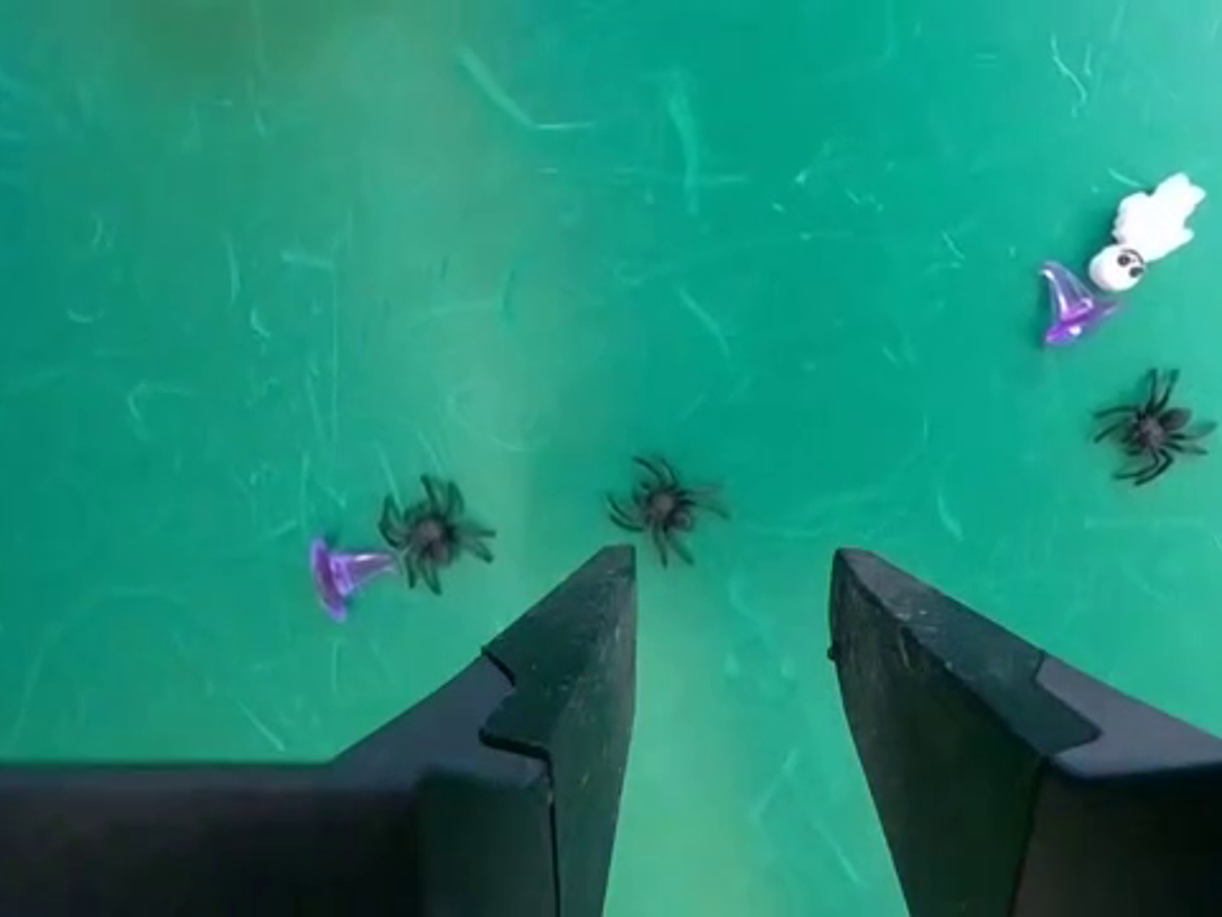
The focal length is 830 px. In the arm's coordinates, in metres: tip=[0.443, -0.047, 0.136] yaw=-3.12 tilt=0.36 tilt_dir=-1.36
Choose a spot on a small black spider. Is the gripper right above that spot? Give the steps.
Small black spider: at (668, 505)
Spot straight below the gripper: (744, 519)
Offset right in the picture ≈ -0.023 m
Offset up in the picture ≈ 0.003 m
Picture right, in the arm's axes = (cos(yaw), sin(yaw)) = (cos(-3.12), sin(-3.12)) = (-1.000, -0.022)
Picture up, in the arm's axes = (-sin(yaw), cos(yaw)) = (0.022, -1.000)
Move = offset right × picture right + offset up × picture up = -0.023 × (-1.000, -0.022) + 0.003 × (0.022, -1.000) = (0.023, -0.002) m
Goal = tip + move = (0.443, -0.047) + (0.023, -0.002) = (0.466, -0.049) m
Length of the move = √(0.023² + (-0.002)²) = 0.023 m
Lined up (within 0.02 m)? 0.023 ≥ 0.02, so no
